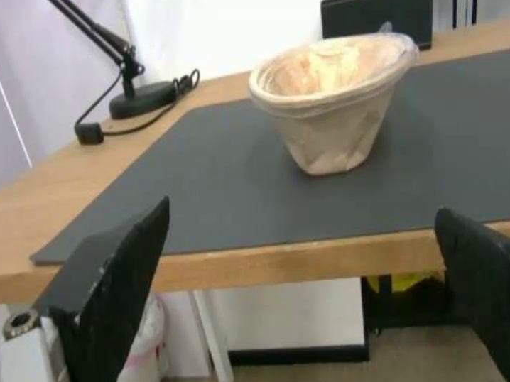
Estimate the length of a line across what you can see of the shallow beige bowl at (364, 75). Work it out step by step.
Actual span ≈ 13.1 cm
Edges: (282, 133), (413, 42)
Span in pixels = √((413 - 282)² + (133 - 42)²) = 160 px
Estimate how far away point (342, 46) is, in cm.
39.8
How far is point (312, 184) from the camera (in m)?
0.308
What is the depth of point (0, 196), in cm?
46.2
